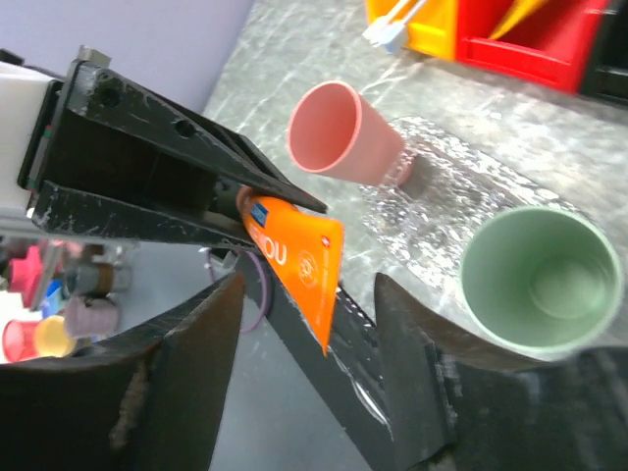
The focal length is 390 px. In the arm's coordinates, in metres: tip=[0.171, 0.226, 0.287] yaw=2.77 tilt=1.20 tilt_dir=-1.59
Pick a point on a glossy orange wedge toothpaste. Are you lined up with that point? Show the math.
Glossy orange wedge toothpaste: pixel (299, 242)
Where the gripper would land, going straight down: (307, 281)
Gap right in the picture ≈ 0.004 m
Gap up in the picture ≈ 0.014 m
Picture right, in the arm's axes = (cos(yaw), sin(yaw)) = (cos(2.77), sin(2.77)) = (-0.932, 0.363)
Picture up, in the arm's axes = (-sin(yaw), cos(yaw)) = (-0.363, -0.932)
Move = gap right * picture right + gap up * picture up = 0.004 * (-0.932, 0.363) + 0.014 * (-0.363, -0.932) = (-0.009, -0.012) m
Goal = tip + move = (0.171, 0.226) + (-0.009, -0.012) = (0.162, 0.214) m
Length of the move = sqrt((-0.009)^2 + (-0.012)^2) = 0.015 m
Lined up (within 0.02 m)? 0.015 < 0.02, so yes
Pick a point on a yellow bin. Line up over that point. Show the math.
Yellow bin: pixel (433, 26)
Where the gripper would land, going straight down: (307, 281)
Gap right in the picture ≈ -0.040 m (measured in the arm's xy plane; from this camera angle, the point appears right of the landing spot)
Gap up in the picture ≈ 0.272 m
Picture right, in the arm's axes = (cos(yaw), sin(yaw)) = (cos(2.77), sin(2.77)) = (-0.932, 0.363)
Picture up, in the arm's axes = (-sin(yaw), cos(yaw)) = (-0.363, -0.932)
Move = gap right * picture right + gap up * picture up = -0.040 * (-0.932, 0.363) + 0.272 * (-0.363, -0.932) = (-0.061, -0.268) m
Goal = tip + move = (0.171, 0.226) + (-0.061, -0.268) = (0.110, -0.042) m
Length of the move = sqrt((-0.061)^2 + (-0.268)^2) = 0.275 m
Lined up to begin with (within 0.02 m)? 0.275 >= 0.02, so no
